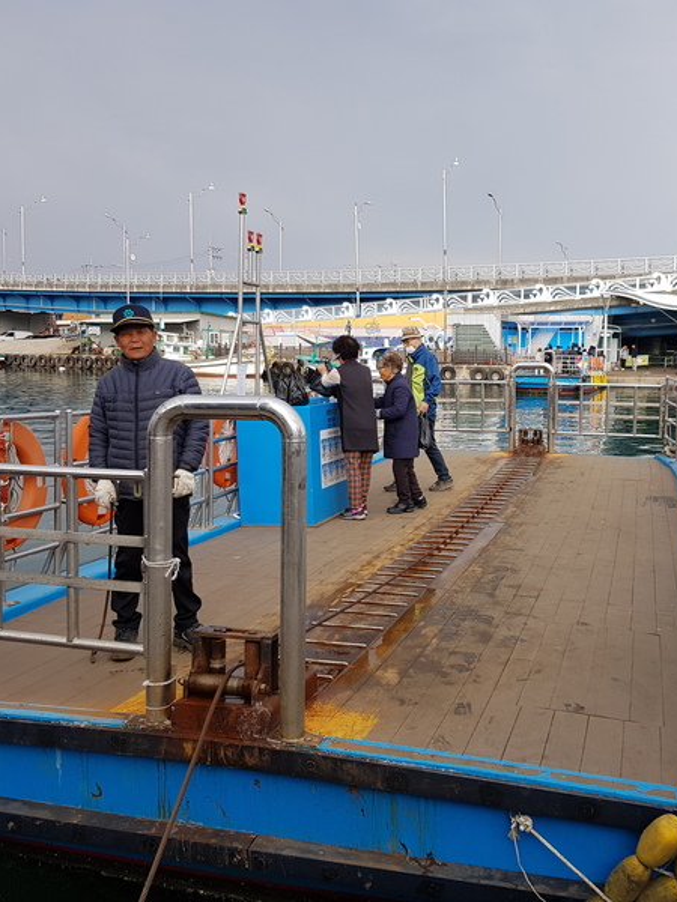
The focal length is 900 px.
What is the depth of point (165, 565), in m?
3.900
